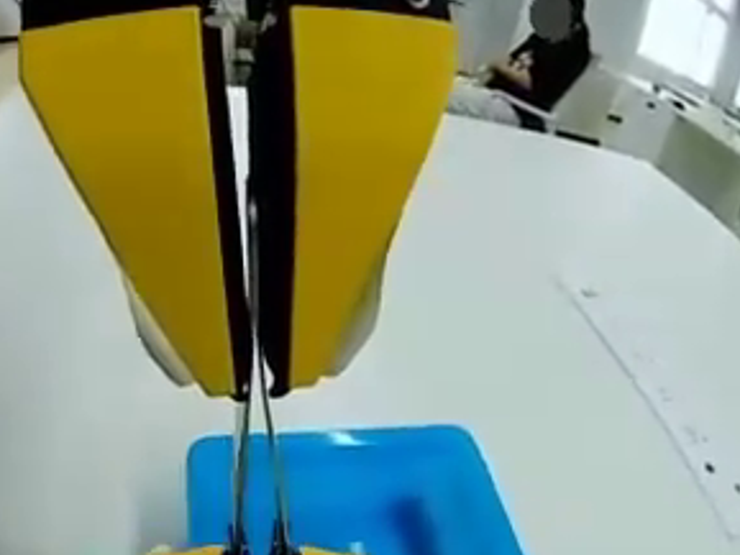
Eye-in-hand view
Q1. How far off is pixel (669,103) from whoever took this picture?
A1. Approximately 2.747 metres.

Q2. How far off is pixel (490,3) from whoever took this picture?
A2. Approximately 4.102 metres.

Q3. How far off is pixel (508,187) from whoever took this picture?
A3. Approximately 0.650 metres.

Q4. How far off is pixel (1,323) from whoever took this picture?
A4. Approximately 0.272 metres.

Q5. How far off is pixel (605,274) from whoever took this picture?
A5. Approximately 0.526 metres.

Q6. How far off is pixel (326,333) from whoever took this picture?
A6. Approximately 0.069 metres.

